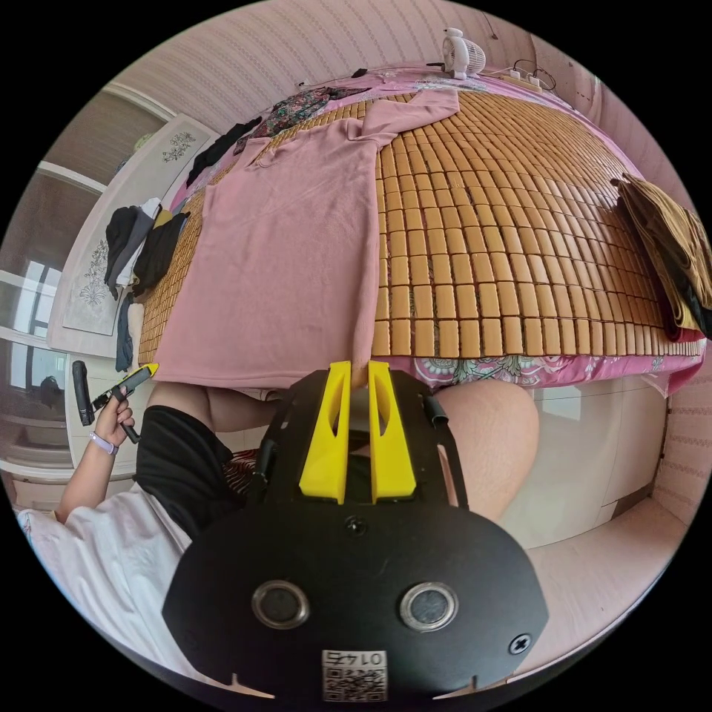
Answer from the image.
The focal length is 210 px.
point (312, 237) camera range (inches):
12.8
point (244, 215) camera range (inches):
16.4
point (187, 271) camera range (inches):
20.6
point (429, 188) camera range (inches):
10.5
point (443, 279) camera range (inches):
9.8
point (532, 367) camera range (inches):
8.5
